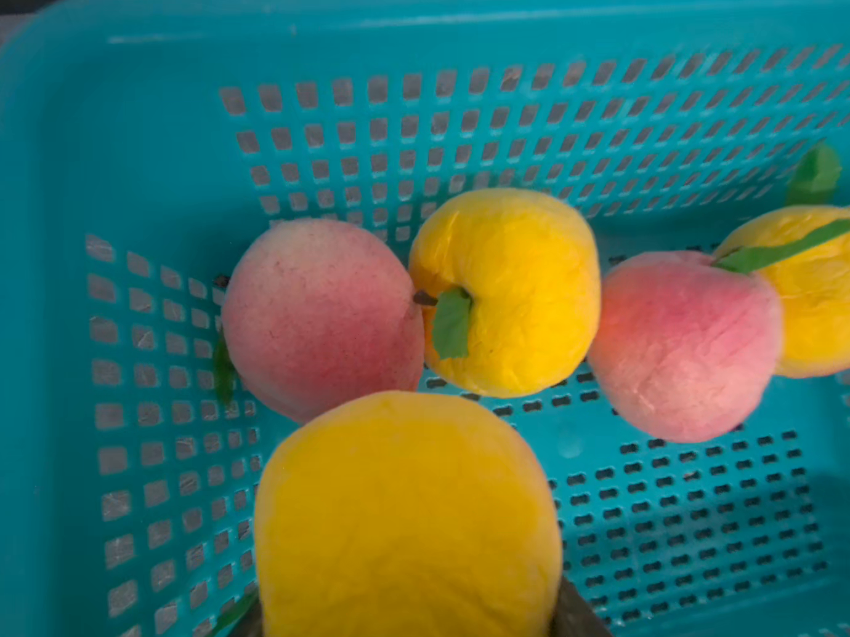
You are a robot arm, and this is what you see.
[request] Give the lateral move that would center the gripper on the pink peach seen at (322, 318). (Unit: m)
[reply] 0.029 m left
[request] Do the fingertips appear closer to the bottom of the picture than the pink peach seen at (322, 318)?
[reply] yes
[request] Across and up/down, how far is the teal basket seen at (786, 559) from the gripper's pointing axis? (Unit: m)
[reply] 0.189 m right, 0.092 m down
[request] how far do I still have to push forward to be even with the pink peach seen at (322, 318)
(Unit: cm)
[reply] ~5.8 cm
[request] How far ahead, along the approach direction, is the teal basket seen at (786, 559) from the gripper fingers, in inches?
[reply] ~3.2 in
